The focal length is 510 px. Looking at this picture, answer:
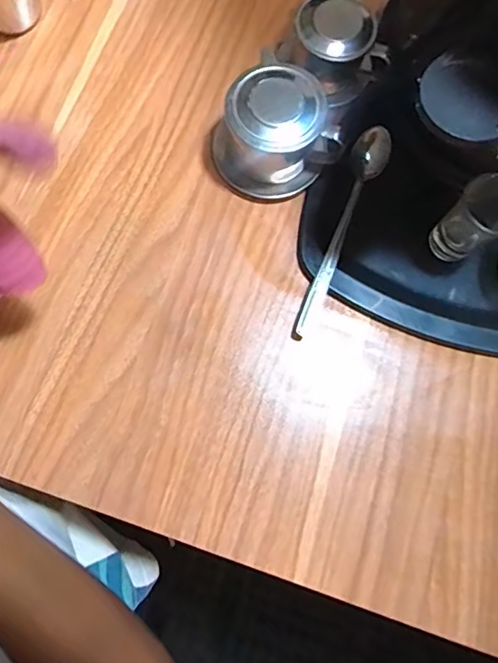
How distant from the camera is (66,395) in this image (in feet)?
1.21

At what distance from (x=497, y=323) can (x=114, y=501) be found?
310mm

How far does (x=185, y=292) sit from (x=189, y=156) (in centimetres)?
11.8

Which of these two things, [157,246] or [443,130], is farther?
[157,246]

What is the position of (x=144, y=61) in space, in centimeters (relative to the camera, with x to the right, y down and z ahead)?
(-9.2, -23.8, 43.2)

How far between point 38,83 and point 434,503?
0.46m

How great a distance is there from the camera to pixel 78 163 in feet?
1.34

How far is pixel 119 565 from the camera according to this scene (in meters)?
0.47

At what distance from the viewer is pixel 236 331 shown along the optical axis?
38.8 centimetres

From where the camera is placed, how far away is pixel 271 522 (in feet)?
1.17

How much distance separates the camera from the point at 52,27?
433mm

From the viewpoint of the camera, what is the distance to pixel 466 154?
405mm

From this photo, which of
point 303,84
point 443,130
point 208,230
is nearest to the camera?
point 443,130

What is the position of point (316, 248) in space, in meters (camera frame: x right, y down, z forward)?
(0.052, -0.065, 0.399)

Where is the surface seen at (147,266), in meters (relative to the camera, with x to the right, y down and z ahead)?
(-0.080, -0.051, 0.393)

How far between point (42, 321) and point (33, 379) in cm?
4.5

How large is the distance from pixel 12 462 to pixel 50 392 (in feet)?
0.18

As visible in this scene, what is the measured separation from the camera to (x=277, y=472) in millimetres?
366

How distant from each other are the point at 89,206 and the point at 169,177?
0.227ft

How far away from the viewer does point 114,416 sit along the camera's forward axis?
1.204 ft

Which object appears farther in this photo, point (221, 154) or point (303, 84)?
point (221, 154)

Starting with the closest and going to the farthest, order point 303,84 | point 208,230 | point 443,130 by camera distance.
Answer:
point 443,130, point 303,84, point 208,230

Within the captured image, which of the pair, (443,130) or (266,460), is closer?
(443,130)
